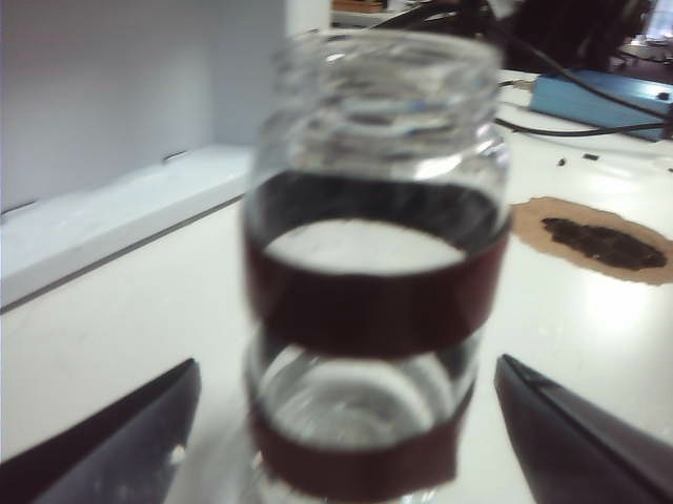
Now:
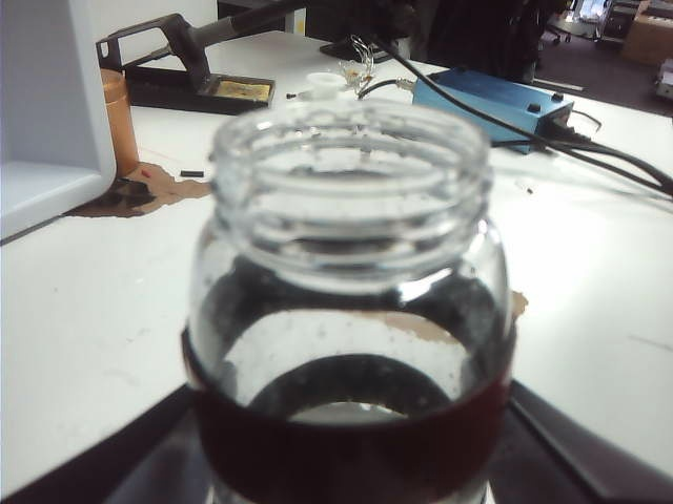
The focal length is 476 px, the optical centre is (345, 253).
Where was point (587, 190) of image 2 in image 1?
out of view
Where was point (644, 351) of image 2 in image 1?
out of view
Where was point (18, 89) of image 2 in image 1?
[239, 73]
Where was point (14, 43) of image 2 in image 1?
[243, 31]
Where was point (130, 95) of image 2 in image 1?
hidden
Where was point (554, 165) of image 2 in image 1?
out of view
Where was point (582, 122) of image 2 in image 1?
out of view
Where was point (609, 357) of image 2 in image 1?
out of view
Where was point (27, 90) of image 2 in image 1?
[246, 74]
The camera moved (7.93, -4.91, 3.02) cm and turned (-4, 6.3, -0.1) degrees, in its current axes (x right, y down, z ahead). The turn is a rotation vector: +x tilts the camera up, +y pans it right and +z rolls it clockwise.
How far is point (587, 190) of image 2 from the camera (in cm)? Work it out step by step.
In image 1: out of view, so can't triangulate
Estimated depth ~ 42.0 cm
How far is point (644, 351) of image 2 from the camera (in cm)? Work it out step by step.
In image 1: out of view, so can't triangulate
Estimated depth ~ 27.1 cm
